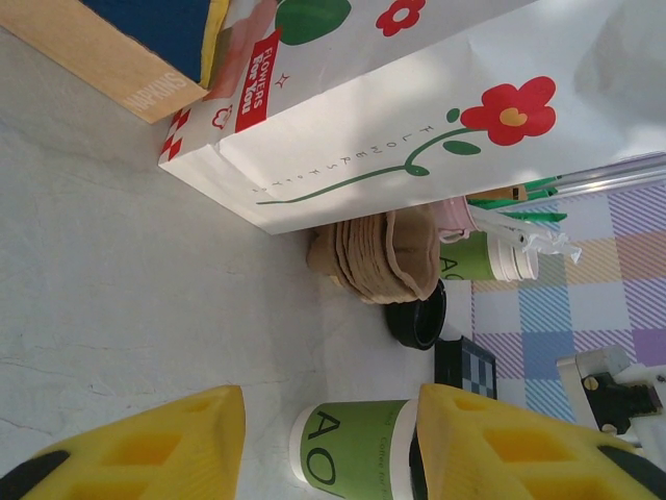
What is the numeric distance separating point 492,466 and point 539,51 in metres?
0.155

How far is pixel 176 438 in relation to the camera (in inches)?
2.72

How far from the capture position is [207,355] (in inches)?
10.78

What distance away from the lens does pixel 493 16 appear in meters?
0.146

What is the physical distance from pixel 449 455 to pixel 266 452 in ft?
0.880

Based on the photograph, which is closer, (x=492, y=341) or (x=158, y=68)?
(x=158, y=68)

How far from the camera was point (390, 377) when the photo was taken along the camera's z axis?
48.2cm

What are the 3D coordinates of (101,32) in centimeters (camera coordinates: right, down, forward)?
(-10.8, -10.4, 19.3)

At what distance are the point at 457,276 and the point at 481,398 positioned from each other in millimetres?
558

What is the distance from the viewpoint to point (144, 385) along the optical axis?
23.4 cm

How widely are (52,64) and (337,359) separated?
31.6cm

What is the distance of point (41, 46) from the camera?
0.678ft

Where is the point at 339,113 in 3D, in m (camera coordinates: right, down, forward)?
(0.006, -0.066, 0.196)

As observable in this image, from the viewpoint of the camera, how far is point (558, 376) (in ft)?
2.388

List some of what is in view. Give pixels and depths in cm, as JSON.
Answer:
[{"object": "spare black lid", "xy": [418, 318], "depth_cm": 50.8}, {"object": "cup", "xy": [349, 453], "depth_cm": 27.2}]

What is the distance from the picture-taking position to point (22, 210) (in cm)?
19.6

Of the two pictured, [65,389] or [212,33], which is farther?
[212,33]

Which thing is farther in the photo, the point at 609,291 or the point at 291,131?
the point at 609,291
